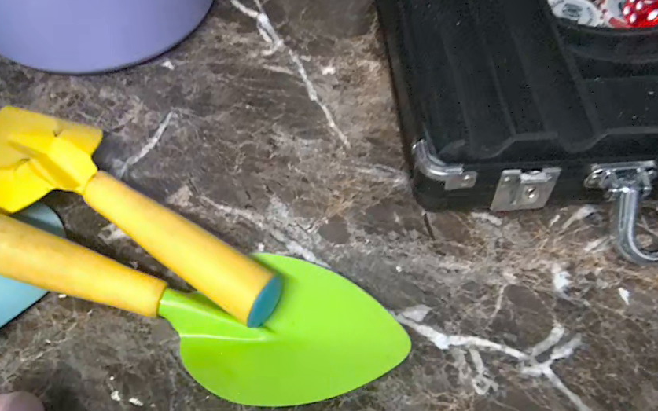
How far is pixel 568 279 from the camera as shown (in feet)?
0.865

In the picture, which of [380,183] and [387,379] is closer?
[387,379]

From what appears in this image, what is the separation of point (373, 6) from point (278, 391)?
0.272 meters

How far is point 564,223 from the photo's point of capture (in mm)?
285

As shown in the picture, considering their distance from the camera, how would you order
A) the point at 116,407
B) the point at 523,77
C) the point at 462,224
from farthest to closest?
the point at 523,77, the point at 462,224, the point at 116,407

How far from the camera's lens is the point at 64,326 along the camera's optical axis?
0.241 meters

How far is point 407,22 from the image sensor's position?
0.338 m

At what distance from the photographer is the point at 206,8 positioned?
37.8 centimetres

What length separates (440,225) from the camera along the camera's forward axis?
28.2cm

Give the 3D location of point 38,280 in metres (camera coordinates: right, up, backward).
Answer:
(-0.129, -0.032, -0.230)

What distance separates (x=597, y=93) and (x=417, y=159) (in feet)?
0.461

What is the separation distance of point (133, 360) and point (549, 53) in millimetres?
282

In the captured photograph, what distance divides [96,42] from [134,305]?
6.52 inches

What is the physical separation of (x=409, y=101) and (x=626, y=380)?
6.45 inches

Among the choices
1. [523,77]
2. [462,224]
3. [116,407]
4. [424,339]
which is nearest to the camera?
[116,407]

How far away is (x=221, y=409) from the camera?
0.219m

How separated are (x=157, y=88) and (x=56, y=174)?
99 millimetres

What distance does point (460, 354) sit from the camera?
237mm

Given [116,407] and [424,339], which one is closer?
[116,407]

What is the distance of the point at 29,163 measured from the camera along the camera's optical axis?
0.853 feet

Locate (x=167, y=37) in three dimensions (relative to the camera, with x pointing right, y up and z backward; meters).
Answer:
(-0.100, 0.094, -0.351)

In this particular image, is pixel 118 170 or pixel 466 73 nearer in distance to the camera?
pixel 118 170

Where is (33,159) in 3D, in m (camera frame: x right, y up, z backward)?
(-0.143, 0.019, -0.262)
